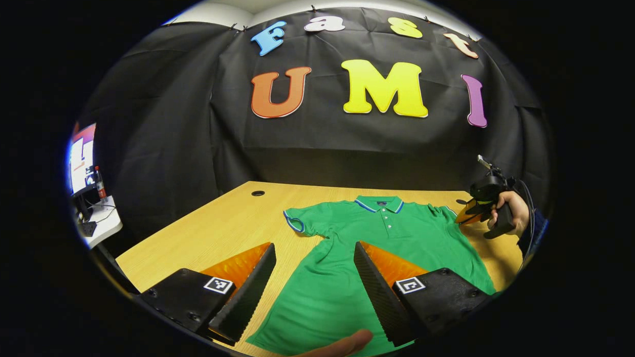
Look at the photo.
Out of the green polo shirt at (352, 228) and pixel (232, 120), the one further from the camera is pixel (232, 120).
Looking through the camera, the wooden table at (223, 228) is about 14.1 inches away.
Pixel (413, 141) is at a depth of 20.7 inches.
Looking through the camera, pixel (365, 142) is about 22.6 inches away.
Of pixel (219, 204) and pixel (396, 184), the camera is closer to pixel (219, 204).
For pixel (363, 68) versus pixel (197, 250), closer to the camera is pixel (197, 250).
